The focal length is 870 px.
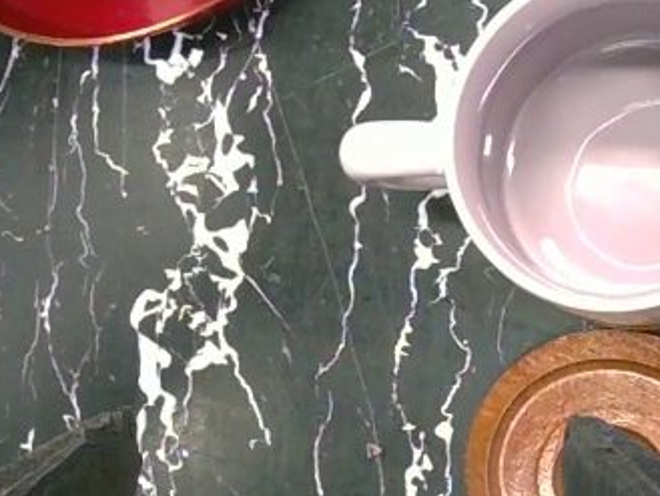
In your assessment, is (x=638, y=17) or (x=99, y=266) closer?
(x=638, y=17)

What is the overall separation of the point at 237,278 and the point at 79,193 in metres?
0.094

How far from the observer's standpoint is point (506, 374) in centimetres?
31.8

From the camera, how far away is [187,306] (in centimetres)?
39.2

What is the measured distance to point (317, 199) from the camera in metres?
0.366

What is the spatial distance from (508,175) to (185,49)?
172mm

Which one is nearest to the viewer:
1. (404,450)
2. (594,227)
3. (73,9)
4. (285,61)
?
(594,227)

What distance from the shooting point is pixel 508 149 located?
287 mm

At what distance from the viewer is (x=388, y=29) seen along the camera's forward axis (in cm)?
35.5

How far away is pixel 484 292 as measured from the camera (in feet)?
1.095

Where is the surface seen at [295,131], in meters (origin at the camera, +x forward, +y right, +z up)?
(0.371, -0.013, 0.048)

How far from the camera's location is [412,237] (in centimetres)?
34.7

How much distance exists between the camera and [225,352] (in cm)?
38.3

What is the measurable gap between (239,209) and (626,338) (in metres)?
0.172

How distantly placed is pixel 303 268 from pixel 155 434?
0.108 meters

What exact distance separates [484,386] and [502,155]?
0.322ft

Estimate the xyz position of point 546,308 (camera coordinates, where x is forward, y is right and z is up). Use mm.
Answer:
(323, 82, -23)

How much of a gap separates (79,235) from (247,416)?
0.395 feet

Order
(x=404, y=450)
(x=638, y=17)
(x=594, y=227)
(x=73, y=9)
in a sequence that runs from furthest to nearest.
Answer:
(x=73, y=9) → (x=404, y=450) → (x=594, y=227) → (x=638, y=17)

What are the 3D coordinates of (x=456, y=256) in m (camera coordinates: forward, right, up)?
(0.340, 0.050, -0.004)

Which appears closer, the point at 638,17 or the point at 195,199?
the point at 638,17

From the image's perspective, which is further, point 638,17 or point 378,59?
point 378,59

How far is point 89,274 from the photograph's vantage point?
0.416 metres
